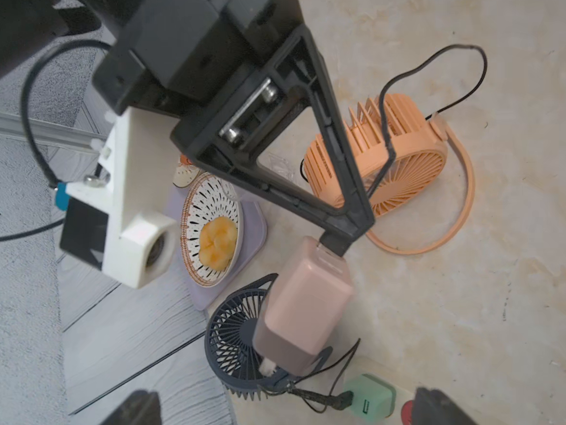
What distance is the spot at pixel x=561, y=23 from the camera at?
The camera sees the spot at pixel x=561, y=23 at a depth of 29.9 centimetres.
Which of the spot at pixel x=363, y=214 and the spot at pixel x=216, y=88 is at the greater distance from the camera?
Depth comparison of the spot at pixel x=363, y=214 and the spot at pixel x=216, y=88: the farther is the spot at pixel x=363, y=214.
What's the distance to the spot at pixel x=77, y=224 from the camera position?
The depth of the spot at pixel x=77, y=224 is 14.4 centimetres.
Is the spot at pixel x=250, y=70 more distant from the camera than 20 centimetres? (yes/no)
No.
